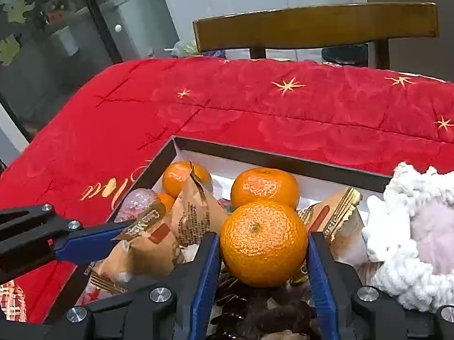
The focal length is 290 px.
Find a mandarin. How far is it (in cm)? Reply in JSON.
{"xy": [176, 173], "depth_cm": 20.4}
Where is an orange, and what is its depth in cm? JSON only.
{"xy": [262, 238], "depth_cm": 11.0}
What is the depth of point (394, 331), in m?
0.061
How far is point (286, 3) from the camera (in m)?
1.379
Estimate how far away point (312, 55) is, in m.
1.381
